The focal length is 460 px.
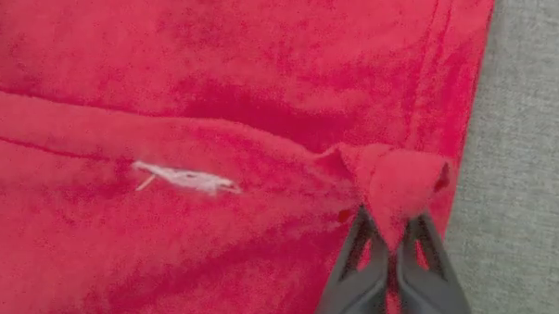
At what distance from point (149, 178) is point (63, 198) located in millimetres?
25

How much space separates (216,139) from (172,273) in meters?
0.039

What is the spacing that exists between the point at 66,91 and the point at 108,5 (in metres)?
0.031

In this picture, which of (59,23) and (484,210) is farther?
(59,23)

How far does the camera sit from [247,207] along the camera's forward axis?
0.436 feet

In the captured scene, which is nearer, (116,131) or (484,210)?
(484,210)

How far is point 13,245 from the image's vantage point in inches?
5.82

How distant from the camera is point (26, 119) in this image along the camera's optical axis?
155 millimetres

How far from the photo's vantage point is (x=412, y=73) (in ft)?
0.438

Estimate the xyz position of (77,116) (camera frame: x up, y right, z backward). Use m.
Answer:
(0.011, -0.057, -0.151)

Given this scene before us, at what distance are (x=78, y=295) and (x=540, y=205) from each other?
0.130 metres

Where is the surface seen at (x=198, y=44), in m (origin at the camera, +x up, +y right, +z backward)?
(0.035, -0.024, -0.155)

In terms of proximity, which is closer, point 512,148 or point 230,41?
point 512,148

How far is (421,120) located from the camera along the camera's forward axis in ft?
0.422

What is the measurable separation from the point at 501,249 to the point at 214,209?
82mm

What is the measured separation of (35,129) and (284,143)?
7.3cm

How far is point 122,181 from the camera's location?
0.481 feet

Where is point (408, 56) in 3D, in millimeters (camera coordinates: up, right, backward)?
(31, 38, -135)

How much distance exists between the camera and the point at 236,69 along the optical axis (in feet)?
0.492

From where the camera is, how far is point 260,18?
156mm

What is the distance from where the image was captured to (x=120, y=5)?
165mm
